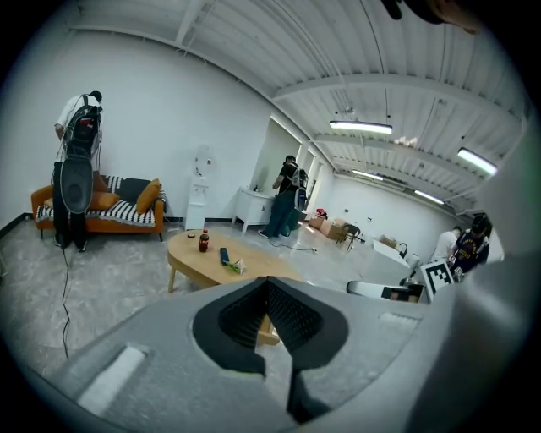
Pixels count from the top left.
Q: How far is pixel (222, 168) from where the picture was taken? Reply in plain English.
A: I'd estimate 220 centimetres.
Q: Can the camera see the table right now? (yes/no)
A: yes
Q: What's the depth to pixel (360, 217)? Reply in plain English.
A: About 479 centimetres.
